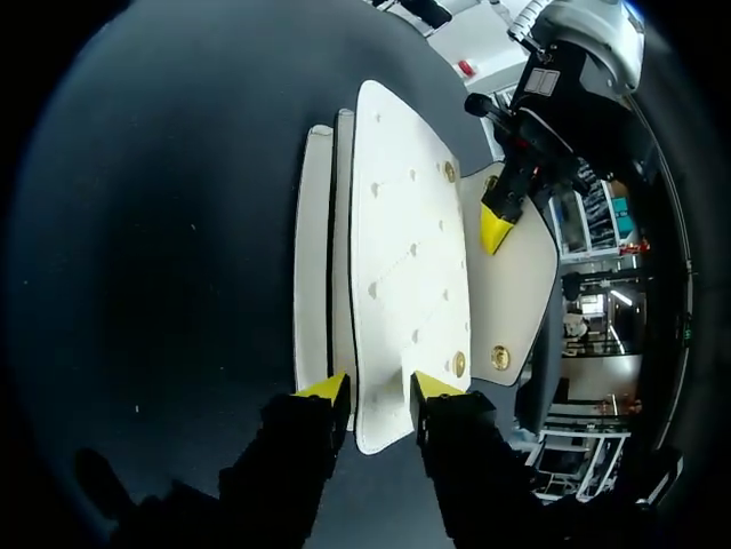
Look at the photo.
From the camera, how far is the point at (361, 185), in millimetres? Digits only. 103
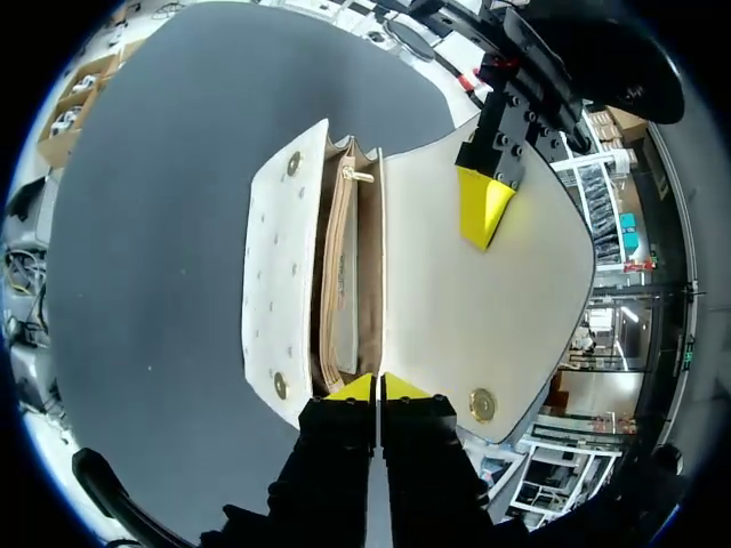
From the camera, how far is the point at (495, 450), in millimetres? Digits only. 1237
